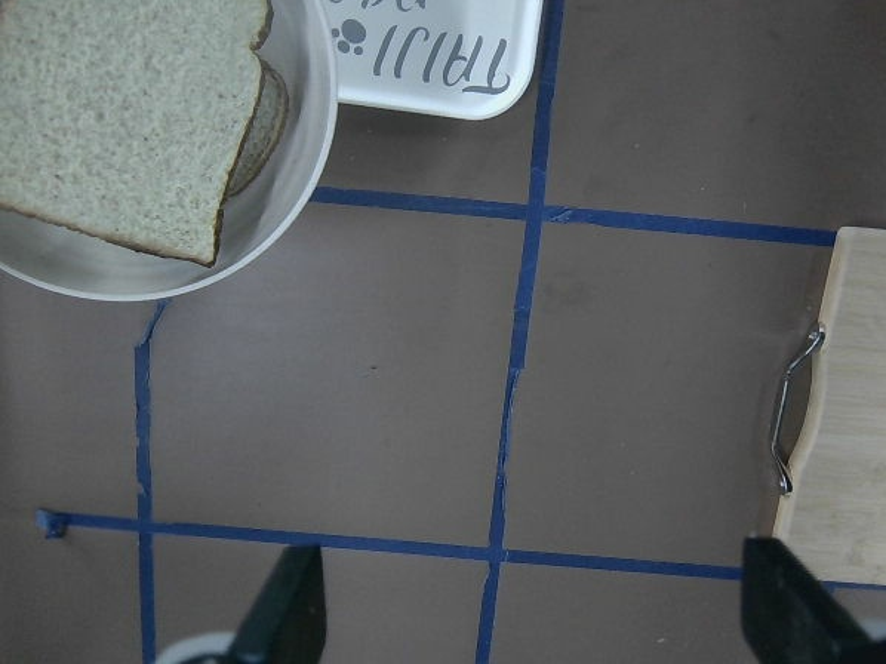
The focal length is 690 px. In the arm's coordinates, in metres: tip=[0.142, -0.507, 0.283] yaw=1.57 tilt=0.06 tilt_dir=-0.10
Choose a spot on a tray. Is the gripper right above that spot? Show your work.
Tray: at (436, 30)
Going straight down, the gripper lands at: (499, 323)
Offset right in the picture ≈ -0.034 m
Offset up in the picture ≈ 0.176 m
Picture right, in the arm's axes = (cos(yaw), sin(yaw)) = (cos(1.57), sin(1.57)) = (0.001, 1.000)
Picture up, in the arm's axes = (-sin(yaw), cos(yaw)) = (-1.000, 0.001)
Move = offset right * picture right + offset up * picture up = -0.034 * (0.001, 1.000) + 0.176 * (-1.000, 0.001) = (-0.176, -0.034) m
Target = tip + move = (0.142, -0.507) + (-0.176, -0.034) = (-0.034, -0.541) m
Length of the move = sqrt((-0.176)^2 + (-0.034)^2) = 0.179 m
Lined up (within 0.02 m)? 0.179 >= 0.02, so no
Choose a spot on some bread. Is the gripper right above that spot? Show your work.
Bread: at (134, 71)
Going straight down, the gripper lands at: (499, 323)
Offset right in the picture ≈ -0.135 m
Offset up in the picture ≈ 0.129 m
Picture right, in the arm's axes = (cos(yaw), sin(yaw)) = (cos(1.57), sin(1.57)) = (0.001, 1.000)
Picture up, in the arm's axes = (-sin(yaw), cos(yaw)) = (-1.000, 0.001)
Move = offset right * picture right + offset up * picture up = -0.135 * (0.001, 1.000) + 0.129 * (-1.000, 0.001) = (-0.129, -0.135) m
Target = tip + move = (0.142, -0.507) + (-0.129, -0.135) = (0.013, -0.642) m
Length of the move = sqrt((-0.129)^2 + (-0.135)^2) = 0.187 m
Lined up (within 0.02 m)? 0.187 >= 0.02, so no
